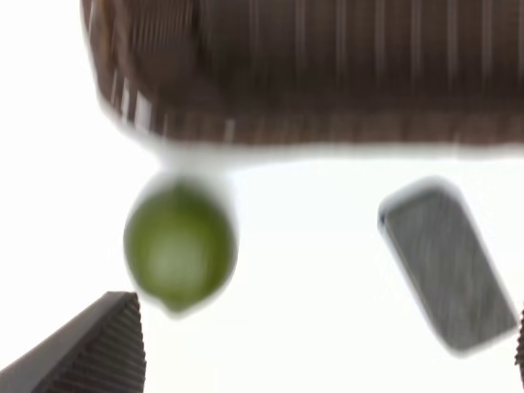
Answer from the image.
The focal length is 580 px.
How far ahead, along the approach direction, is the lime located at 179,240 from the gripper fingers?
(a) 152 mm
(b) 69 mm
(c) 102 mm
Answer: a
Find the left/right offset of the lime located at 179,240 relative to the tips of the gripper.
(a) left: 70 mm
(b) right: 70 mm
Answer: a
